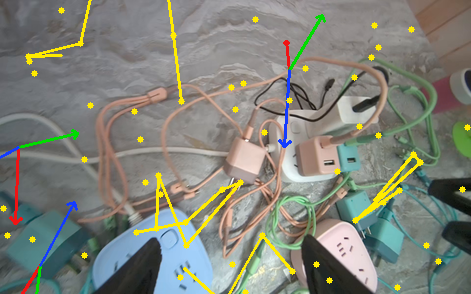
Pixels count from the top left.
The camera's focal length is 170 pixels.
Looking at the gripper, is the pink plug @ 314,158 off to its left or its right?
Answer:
right
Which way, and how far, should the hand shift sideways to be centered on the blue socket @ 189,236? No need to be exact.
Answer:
left by 4 centimetres
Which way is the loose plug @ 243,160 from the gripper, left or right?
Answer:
right
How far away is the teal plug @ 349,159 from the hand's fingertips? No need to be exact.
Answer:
18 centimetres
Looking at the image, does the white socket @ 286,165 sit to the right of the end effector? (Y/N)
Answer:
Y
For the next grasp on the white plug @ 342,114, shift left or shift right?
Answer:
right
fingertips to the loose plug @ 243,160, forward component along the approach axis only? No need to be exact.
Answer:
11 centimetres
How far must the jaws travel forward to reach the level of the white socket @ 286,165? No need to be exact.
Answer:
13 centimetres
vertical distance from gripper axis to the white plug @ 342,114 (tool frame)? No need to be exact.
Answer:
up by 4 centimetres
